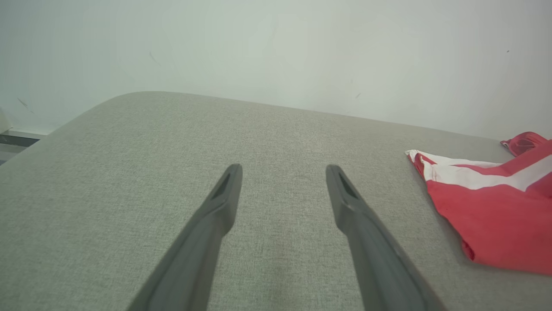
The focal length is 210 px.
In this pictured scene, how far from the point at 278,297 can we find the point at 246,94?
0.567 meters

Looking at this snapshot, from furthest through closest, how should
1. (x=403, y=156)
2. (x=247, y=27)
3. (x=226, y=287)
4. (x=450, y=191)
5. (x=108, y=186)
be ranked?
(x=247, y=27), (x=403, y=156), (x=450, y=191), (x=108, y=186), (x=226, y=287)

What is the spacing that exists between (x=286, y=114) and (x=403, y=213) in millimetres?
256

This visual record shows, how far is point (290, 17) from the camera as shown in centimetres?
51.3

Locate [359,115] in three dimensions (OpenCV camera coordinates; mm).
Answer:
(263, -153, 659)

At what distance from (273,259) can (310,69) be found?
0.542 metres

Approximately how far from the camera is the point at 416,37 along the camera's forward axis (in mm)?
532

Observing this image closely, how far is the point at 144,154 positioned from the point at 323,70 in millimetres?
508

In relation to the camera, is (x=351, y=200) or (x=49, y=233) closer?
(x=351, y=200)

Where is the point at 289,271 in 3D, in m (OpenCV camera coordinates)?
(0.011, 0.089, 0.173)

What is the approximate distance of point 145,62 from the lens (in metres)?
0.575

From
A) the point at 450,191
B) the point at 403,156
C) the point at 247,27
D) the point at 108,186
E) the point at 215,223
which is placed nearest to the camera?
the point at 215,223

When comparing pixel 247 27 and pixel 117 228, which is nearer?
pixel 117 228

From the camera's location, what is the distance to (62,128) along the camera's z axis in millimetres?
307

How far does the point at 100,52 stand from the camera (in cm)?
55.8

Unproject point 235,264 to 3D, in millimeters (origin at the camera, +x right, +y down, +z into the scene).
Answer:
(-33, 83, 172)

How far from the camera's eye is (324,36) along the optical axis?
0.537 meters

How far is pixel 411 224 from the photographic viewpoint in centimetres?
22.1

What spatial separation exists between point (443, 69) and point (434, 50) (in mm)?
67

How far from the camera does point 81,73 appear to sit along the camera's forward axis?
59.0 centimetres

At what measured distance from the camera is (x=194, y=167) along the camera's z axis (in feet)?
0.812

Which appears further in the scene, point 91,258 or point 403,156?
point 403,156

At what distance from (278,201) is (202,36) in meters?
0.527
